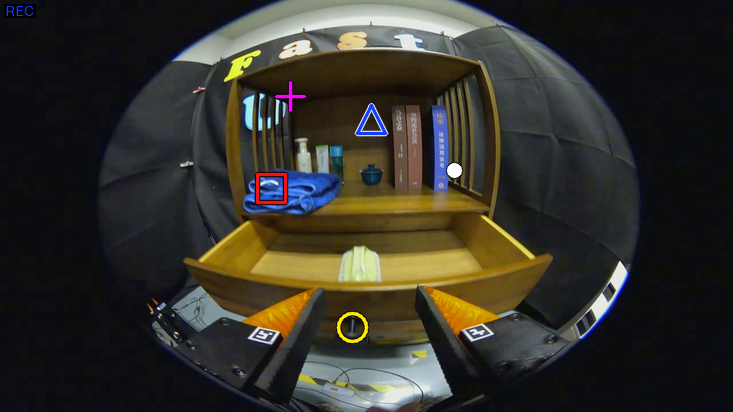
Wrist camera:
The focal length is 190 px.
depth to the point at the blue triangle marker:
0.579 m
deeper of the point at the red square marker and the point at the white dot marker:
The point at the white dot marker
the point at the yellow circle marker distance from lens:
0.176 m
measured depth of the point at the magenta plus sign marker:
0.458 m
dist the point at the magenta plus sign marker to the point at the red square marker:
0.399 m
